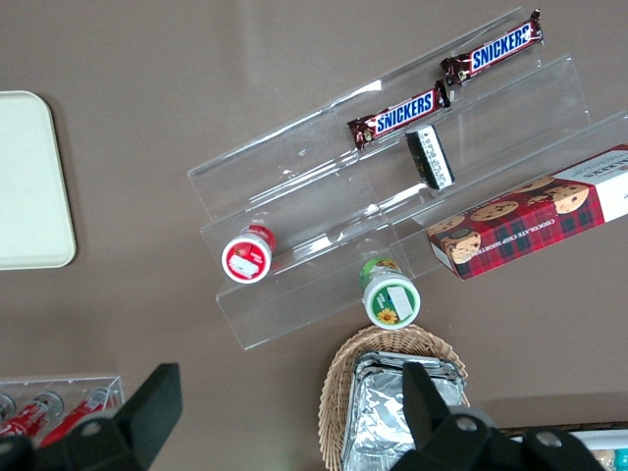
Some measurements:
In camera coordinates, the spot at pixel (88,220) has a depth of 58.5 centimetres.
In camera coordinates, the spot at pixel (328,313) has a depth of 50.0 centimetres.
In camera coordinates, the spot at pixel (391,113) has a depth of 46.9 centimetres.
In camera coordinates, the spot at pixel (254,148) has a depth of 55.4 centimetres.
